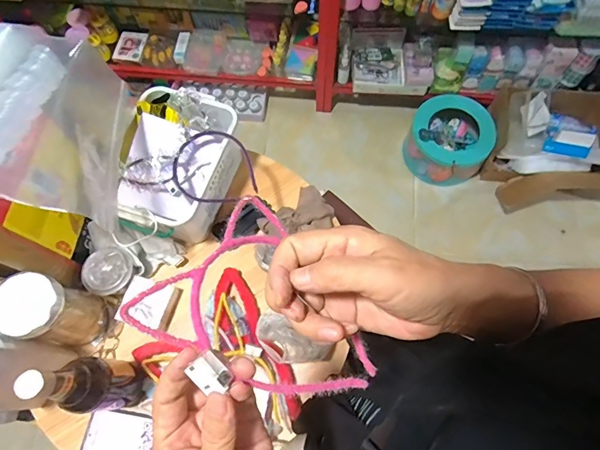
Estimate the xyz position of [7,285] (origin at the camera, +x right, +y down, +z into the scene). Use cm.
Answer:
(-38.3, 7.9, 51.0)

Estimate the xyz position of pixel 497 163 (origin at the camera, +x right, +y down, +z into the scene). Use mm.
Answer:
(702, -218, 1381)

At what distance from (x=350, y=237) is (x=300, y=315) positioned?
0.06m

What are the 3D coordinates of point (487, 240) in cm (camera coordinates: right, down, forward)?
(65.8, 5.5, 136.0)

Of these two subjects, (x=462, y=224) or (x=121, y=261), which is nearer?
(x=121, y=261)

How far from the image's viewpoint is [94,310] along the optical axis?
62.6 cm

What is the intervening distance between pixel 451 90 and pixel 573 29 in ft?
1.26

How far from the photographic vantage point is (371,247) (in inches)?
9.44

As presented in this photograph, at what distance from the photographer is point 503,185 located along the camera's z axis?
4.731ft

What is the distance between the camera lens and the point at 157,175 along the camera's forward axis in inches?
24.91

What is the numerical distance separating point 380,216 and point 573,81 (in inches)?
31.39

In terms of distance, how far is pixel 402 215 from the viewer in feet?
4.59

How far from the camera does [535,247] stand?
1.33 meters

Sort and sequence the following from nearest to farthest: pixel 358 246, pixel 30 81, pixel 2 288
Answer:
1. pixel 358 246
2. pixel 30 81
3. pixel 2 288

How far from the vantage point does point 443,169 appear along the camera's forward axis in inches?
56.21

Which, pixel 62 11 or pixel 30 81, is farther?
pixel 62 11

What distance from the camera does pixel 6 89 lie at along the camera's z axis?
0.44 meters

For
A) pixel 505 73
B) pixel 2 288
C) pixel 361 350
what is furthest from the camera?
pixel 505 73

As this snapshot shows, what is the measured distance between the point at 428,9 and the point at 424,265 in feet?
3.84

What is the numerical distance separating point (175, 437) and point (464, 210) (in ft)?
4.41

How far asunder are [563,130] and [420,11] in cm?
67.3

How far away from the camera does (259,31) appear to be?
150.4cm

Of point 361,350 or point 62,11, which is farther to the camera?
point 62,11
